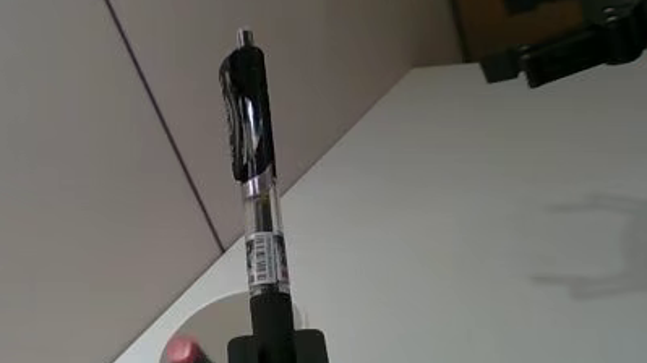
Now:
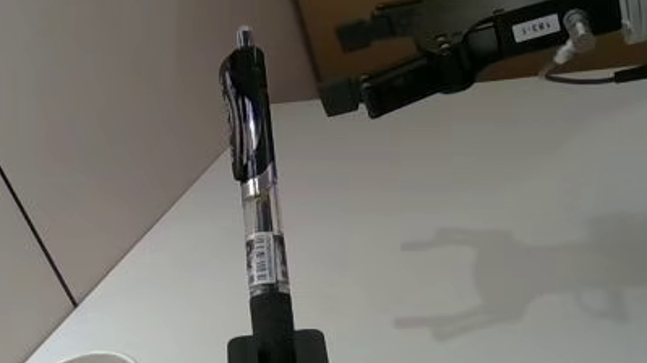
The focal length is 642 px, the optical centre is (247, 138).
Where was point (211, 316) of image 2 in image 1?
[349, 265]
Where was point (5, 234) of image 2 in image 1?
[165, 179]
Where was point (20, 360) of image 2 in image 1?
[175, 294]
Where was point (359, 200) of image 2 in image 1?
[505, 162]
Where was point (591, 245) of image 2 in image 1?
out of view
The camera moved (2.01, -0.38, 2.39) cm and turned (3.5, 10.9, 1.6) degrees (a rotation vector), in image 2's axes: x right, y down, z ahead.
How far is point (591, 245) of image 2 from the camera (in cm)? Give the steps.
In image 1: out of view, so can't triangulate
Depth by eye: about 49.7 cm
